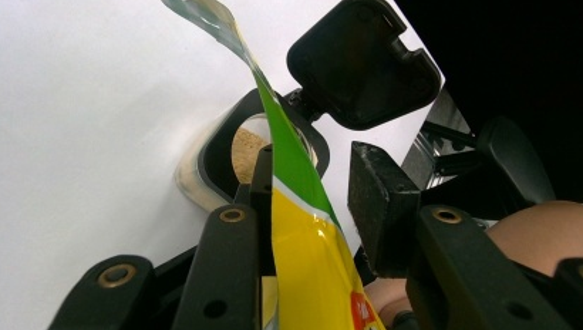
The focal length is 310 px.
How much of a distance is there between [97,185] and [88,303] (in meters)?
0.188

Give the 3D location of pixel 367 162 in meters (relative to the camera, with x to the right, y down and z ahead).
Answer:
(0.023, -0.001, 0.095)

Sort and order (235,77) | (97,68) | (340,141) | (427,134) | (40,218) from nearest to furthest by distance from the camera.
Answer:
(40,218), (97,68), (235,77), (340,141), (427,134)

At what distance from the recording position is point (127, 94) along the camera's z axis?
22.7 centimetres

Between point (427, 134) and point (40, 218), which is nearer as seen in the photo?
point (40, 218)

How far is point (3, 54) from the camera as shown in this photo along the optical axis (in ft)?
0.630

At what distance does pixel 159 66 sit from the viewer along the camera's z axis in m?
0.242

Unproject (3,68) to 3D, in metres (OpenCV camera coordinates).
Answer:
(-0.181, -0.060, 0.191)

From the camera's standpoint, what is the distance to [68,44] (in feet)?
0.694

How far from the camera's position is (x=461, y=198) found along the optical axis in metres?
0.463

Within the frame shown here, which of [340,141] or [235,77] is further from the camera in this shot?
[340,141]

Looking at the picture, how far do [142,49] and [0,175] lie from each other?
126mm

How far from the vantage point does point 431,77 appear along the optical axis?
158 mm

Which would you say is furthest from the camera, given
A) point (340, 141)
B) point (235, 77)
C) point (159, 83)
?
point (340, 141)

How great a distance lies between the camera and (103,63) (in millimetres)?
221

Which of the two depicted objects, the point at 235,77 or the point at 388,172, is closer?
the point at 388,172

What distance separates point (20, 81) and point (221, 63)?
14.0 centimetres

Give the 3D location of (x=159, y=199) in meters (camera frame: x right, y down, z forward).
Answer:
(-0.099, 0.026, 0.230)

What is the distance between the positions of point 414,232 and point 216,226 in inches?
1.94

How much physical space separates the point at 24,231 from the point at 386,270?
21.5 cm

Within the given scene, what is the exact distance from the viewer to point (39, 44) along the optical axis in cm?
20.2

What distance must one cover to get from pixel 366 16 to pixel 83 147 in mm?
198

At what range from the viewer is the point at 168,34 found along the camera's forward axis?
24.9 centimetres
